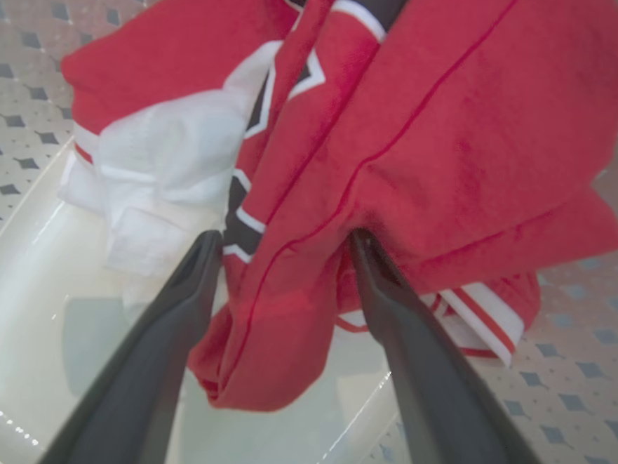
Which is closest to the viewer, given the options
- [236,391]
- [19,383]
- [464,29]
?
[464,29]

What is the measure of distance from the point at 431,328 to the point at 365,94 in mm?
54

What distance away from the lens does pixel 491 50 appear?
8.1 cm

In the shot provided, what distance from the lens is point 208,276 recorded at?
8.6cm

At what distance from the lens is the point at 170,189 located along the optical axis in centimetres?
11.9

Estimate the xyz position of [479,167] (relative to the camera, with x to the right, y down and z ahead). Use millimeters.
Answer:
(44, -17, 88)

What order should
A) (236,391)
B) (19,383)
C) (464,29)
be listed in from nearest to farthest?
(464,29) < (236,391) < (19,383)

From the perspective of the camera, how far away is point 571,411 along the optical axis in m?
0.11

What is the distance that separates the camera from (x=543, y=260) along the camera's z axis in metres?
0.10

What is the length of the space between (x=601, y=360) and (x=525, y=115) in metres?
0.08

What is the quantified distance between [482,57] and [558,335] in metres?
0.10

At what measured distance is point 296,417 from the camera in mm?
159

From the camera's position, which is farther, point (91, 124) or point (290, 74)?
point (91, 124)

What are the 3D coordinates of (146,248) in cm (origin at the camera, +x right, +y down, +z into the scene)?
(-6.2, 0.6, 12.9)

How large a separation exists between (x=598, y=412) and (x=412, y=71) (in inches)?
4.49

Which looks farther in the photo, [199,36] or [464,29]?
[199,36]

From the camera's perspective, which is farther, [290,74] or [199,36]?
[199,36]

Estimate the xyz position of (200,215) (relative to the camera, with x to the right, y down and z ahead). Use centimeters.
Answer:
(-4.0, -0.6, 12.5)

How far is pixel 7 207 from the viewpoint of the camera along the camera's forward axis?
0.428ft

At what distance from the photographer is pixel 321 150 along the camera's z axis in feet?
0.28

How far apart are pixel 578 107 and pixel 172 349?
11.3 centimetres

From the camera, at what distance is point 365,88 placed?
8.0cm
